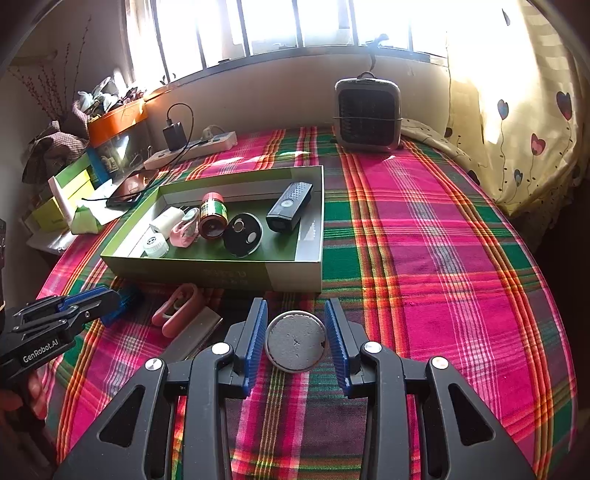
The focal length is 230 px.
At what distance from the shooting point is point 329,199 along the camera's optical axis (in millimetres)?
262

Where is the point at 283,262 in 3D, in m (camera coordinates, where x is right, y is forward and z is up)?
(-0.007, 0.151, -0.010)

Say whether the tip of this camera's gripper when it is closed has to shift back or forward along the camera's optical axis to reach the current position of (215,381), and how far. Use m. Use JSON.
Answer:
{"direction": "back", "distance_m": 0.068}

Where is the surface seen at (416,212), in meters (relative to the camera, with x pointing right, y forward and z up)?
(0.139, 0.228, 0.039)

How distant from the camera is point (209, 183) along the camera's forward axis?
27.8 cm

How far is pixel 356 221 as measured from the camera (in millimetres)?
228

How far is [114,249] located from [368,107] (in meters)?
0.419

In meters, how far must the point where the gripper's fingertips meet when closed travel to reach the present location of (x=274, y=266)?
0.037

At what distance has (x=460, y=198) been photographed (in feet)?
0.779

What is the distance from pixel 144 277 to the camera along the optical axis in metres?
0.196

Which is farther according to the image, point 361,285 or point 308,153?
point 308,153

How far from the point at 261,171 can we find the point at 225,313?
17.0cm

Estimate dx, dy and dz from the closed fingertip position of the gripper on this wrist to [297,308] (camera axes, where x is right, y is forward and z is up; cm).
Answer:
(0.2, 3.5, -0.8)

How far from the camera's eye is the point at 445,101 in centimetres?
38.9

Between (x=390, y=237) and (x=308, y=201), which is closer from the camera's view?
(x=390, y=237)

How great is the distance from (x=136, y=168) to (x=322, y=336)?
73.2cm

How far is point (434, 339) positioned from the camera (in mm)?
127

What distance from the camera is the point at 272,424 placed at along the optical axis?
0.106 metres

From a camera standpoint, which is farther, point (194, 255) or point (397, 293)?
point (194, 255)

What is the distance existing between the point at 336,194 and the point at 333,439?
25.0cm

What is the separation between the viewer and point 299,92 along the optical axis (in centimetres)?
47.7

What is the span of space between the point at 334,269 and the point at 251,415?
0.425 ft

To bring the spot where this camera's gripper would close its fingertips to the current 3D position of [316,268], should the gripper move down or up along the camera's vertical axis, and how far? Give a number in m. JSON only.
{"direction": "up", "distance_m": 0.023}

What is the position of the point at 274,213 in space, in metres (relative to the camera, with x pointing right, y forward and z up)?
(-0.019, 0.212, 0.032)

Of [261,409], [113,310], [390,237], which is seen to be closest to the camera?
[261,409]

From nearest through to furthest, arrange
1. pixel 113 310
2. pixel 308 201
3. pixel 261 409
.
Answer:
1. pixel 261 409
2. pixel 113 310
3. pixel 308 201

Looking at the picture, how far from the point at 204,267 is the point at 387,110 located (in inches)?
13.79
